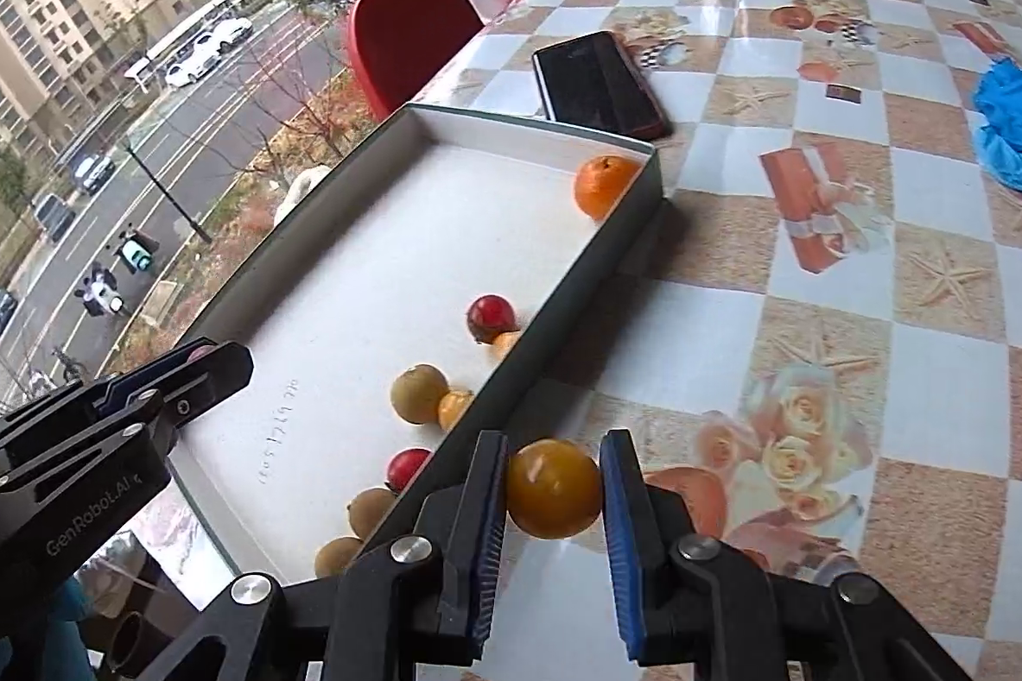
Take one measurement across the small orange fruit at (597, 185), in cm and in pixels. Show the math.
Physical size ≈ 3.4 cm
Edge pixels: (582, 210), (617, 156)
Size in the image = √((617 − 582)² + (210 − 156)²) = 64 px
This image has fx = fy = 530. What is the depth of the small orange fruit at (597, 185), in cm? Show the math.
Distance from the camera = focal length × physical size ÷ size in the image = 530 × 3.4 ÷ 64 = 28.2 cm
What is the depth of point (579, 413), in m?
0.23
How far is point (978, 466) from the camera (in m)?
0.16
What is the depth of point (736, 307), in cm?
23.5
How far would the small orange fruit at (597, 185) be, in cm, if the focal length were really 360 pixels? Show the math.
Distance from the camera = focal length × physical size ÷ size in the image = 360 × 3.4 ÷ 64 = 19.1 cm
